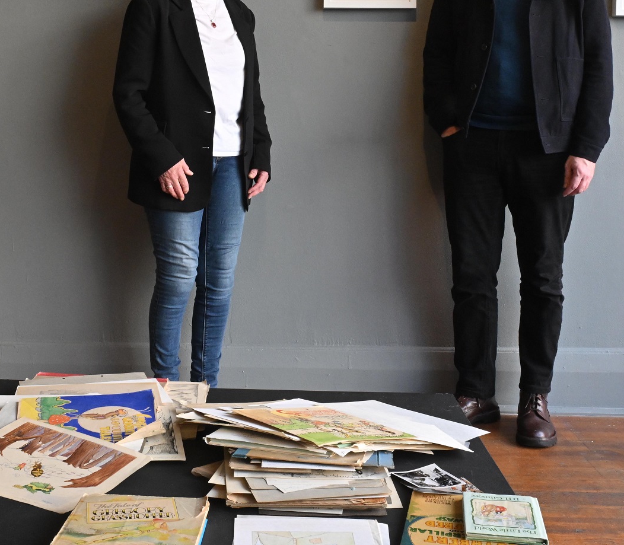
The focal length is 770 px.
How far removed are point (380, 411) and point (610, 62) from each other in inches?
60.5

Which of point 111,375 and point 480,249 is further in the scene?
point 480,249

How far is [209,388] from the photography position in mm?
1571

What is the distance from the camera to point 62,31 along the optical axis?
8.48 ft

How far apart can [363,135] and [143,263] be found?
0.90 metres

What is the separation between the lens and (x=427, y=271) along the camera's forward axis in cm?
270

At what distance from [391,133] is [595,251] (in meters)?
0.83

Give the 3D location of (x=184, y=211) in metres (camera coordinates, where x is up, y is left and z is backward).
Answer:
(0.19, 0.39, -2.33)

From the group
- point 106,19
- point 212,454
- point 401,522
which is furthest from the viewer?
point 106,19

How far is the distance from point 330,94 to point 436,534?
1.87 metres

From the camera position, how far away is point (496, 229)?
249 centimetres

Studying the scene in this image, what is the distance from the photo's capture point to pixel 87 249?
107 inches

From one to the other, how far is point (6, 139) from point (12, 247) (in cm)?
38

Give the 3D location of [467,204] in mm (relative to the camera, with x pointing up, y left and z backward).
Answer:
(219, -500, -2464)

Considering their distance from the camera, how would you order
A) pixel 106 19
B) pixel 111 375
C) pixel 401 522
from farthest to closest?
pixel 106 19 → pixel 111 375 → pixel 401 522

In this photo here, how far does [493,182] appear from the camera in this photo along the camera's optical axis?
2440mm

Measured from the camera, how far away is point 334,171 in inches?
105

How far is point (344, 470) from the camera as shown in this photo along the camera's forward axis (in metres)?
1.12

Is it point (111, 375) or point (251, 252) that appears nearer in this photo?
point (111, 375)

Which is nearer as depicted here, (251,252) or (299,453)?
(299,453)

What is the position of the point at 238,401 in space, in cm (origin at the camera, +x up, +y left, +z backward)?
(-25, 14, -148)

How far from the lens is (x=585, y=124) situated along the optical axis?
2.33m

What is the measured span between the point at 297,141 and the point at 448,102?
54cm
